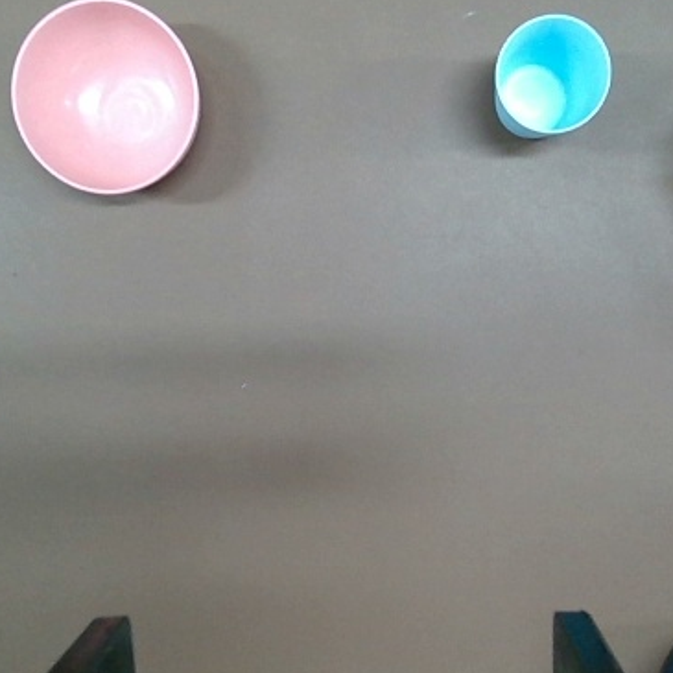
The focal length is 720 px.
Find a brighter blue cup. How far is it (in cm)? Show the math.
Location: (555, 59)
Opposite edges: (553, 15), (553, 135)
Apparent size = 135 - 15 = 120 px
Real size ≈ 8.3 cm
Depth = focal length * real size / apparent size = 720 * 8.3 / 120 = 49.8 cm
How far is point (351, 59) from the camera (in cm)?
53.9
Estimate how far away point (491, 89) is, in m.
0.540
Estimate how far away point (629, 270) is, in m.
0.559
